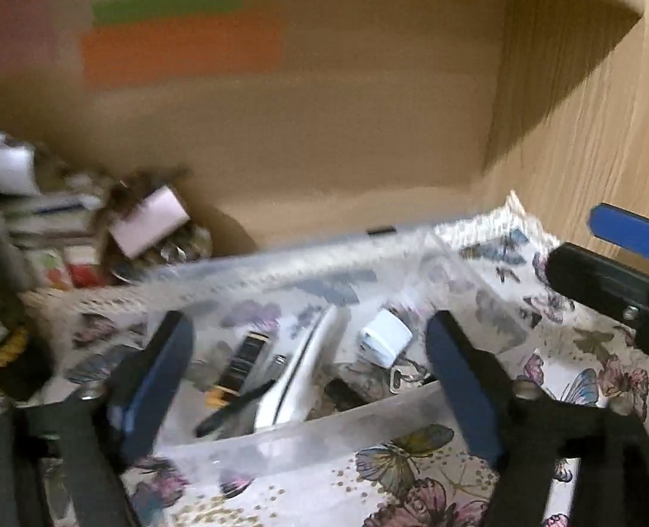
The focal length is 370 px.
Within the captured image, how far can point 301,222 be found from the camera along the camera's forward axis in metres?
0.46

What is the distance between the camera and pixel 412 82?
1.298ft

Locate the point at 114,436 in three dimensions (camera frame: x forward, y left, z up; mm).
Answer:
(66, 46, -41)

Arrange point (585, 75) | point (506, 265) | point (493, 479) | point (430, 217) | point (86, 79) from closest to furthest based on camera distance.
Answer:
point (493, 479), point (86, 79), point (585, 75), point (506, 265), point (430, 217)

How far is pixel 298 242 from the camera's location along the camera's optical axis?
469 mm

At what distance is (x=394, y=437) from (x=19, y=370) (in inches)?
11.75

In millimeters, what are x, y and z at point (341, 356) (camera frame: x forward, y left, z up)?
(306, -15, -80)

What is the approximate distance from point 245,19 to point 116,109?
0.16 meters

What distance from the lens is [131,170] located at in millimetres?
338

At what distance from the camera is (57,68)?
243mm

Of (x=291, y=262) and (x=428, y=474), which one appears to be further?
(x=291, y=262)

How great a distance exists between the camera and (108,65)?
0.27m

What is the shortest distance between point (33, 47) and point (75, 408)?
1.176 feet

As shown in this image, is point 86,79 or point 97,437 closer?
point 97,437

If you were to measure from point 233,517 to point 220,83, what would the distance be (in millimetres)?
373

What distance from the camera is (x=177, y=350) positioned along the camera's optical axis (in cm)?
10.2

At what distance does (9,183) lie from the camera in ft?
0.63

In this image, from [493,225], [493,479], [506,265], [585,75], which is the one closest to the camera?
[493,479]

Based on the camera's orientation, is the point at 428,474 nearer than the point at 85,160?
Yes

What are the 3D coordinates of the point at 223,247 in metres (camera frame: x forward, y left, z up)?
(0.432, 0.122, 0.018)

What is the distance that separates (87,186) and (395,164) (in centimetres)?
36.5

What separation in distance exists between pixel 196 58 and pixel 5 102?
8.47 inches

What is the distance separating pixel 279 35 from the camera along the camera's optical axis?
313 millimetres
